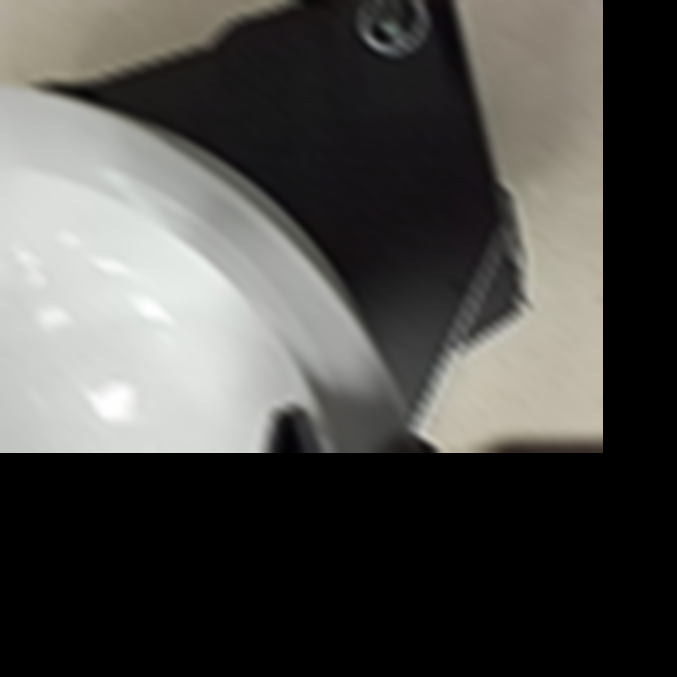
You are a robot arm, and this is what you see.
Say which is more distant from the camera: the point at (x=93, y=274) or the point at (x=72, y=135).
the point at (x=93, y=274)
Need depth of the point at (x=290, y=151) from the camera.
about 42.2 cm
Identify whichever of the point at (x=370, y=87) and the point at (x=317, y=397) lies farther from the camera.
the point at (x=370, y=87)
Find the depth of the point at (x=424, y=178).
about 39.3 cm
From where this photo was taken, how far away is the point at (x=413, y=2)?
about 40.8 cm
